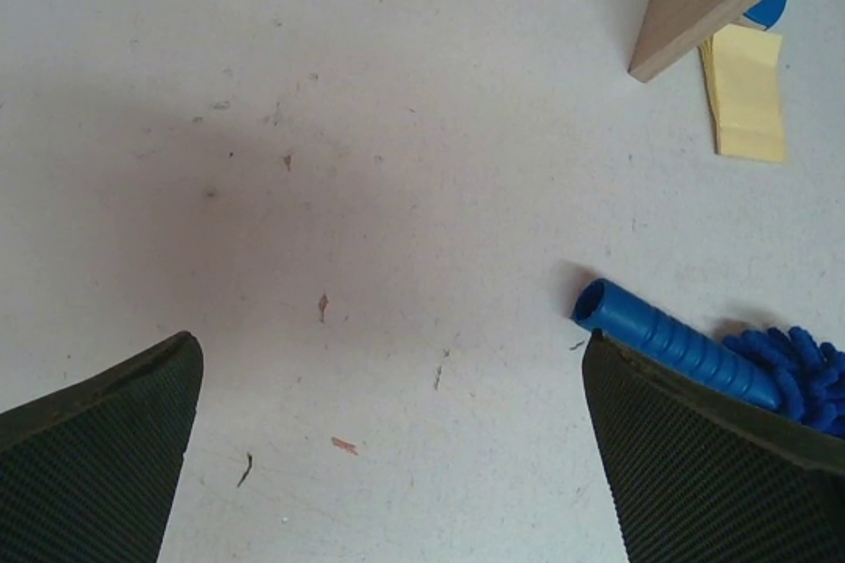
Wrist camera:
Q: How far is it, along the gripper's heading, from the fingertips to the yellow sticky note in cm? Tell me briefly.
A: Approximately 23.0cm.
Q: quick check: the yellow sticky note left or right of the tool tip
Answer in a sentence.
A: That's right.
